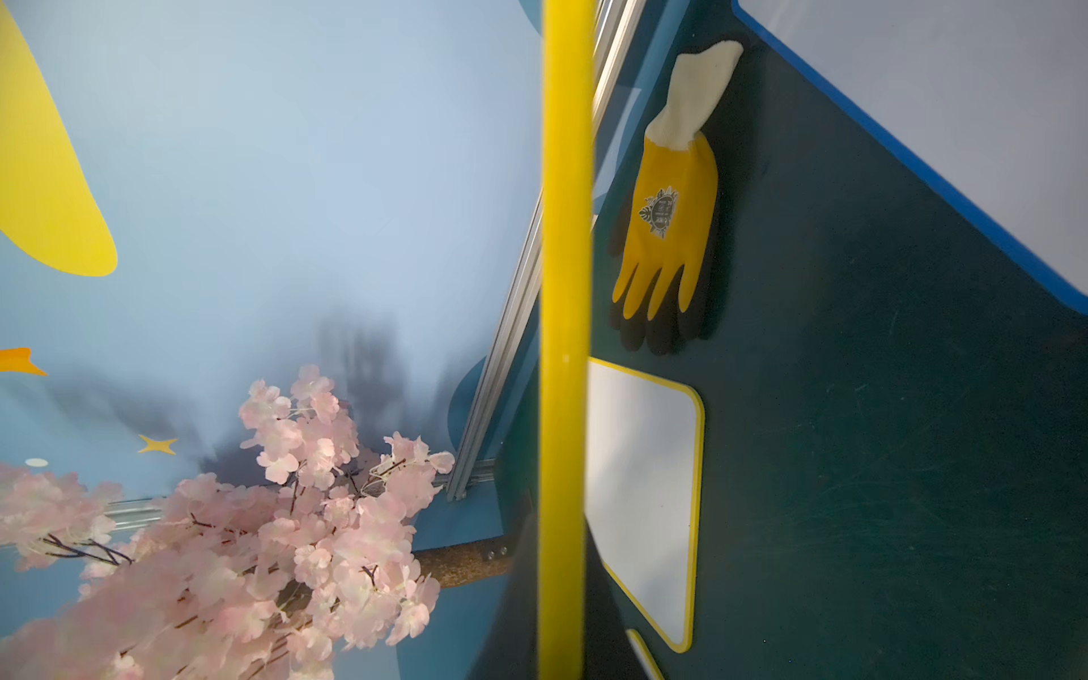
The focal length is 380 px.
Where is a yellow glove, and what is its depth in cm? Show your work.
Position in the image: (664, 216)
Edge pixels: (640, 171), (717, 187)
Apparent size = √((717 - 640)² + (187 - 171)²) = 79 px
True size ≈ 6.9 cm
Distance from the camera = focal length × true size / apparent size = 380 × 6.9 / 79 = 33.2 cm
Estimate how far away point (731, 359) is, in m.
0.290
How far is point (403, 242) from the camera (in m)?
0.479
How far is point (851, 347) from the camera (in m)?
0.218
